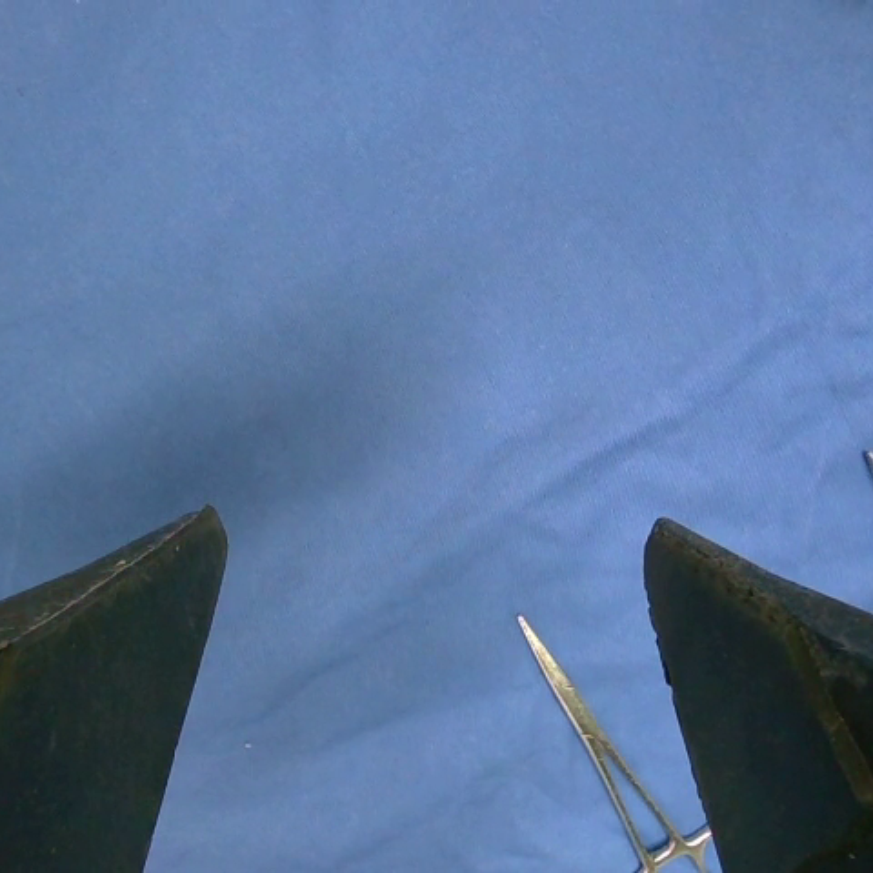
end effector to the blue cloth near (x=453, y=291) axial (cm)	10.5
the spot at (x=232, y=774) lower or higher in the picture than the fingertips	lower
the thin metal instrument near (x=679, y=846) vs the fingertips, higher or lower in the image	lower
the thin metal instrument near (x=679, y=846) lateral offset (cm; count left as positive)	-10.2
